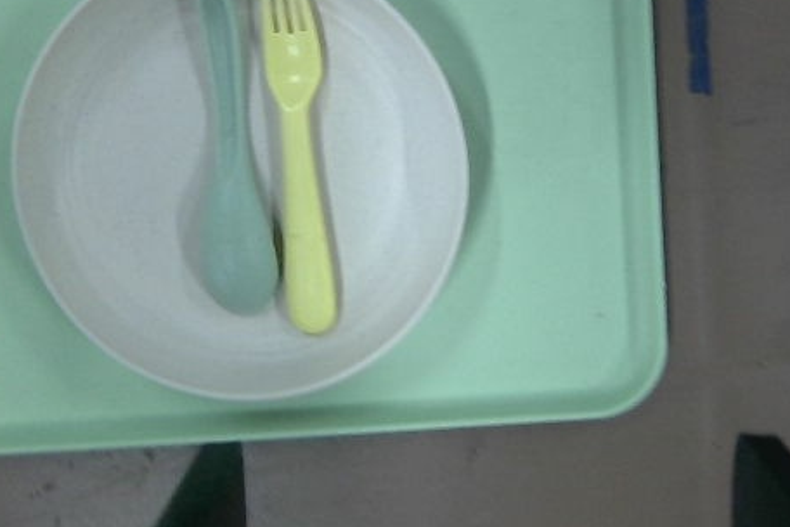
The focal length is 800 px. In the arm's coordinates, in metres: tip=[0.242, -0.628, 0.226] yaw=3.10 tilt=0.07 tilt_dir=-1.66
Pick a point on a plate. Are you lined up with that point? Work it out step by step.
Plate: pixel (111, 143)
Going straight down, the gripper lands at: (453, 279)
Error right in the image ≈ -0.154 m
Error up in the image ≈ 0.069 m
Image right, in the arm's axes = (cos(yaw), sin(yaw)) = (cos(3.10), sin(3.10)) = (-0.999, 0.042)
Image up, in the arm's axes = (-sin(yaw), cos(yaw)) = (-0.042, -0.999)
Move = error right × image right + error up × image up = -0.154 × (-0.999, 0.042) + 0.069 × (-0.042, -0.999) = (0.151, -0.075) m
Target = tip + move = (0.242, -0.628) + (0.151, -0.075) = (0.393, -0.703) m
Length of the move = √(0.151² + (-0.075)²) = 0.169 m
Lined up (within 0.02 m)? 0.169 ≥ 0.02, so no
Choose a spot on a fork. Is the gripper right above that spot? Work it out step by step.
Fork: pixel (288, 21)
Going straight down, the gripper lands at: (453, 279)
Error right in the image ≈ -0.070 m
Error up in the image ≈ 0.120 m
Image right, in the arm's axes = (cos(yaw), sin(yaw)) = (cos(3.10), sin(3.10)) = (-0.999, 0.042)
Image up, in the arm's axes = (-sin(yaw), cos(yaw)) = (-0.042, -0.999)
Move = error right × image right + error up × image up = -0.070 × (-0.999, 0.042) + 0.120 × (-0.042, -0.999) = (0.065, -0.123) m
Target = tip + move = (0.242, -0.628) + (0.065, -0.123) = (0.307, -0.751) m
Length of the move = √(0.065² + (-0.123)²) = 0.139 m
Lined up (within 0.02 m)? 0.139 ≥ 0.02, so no
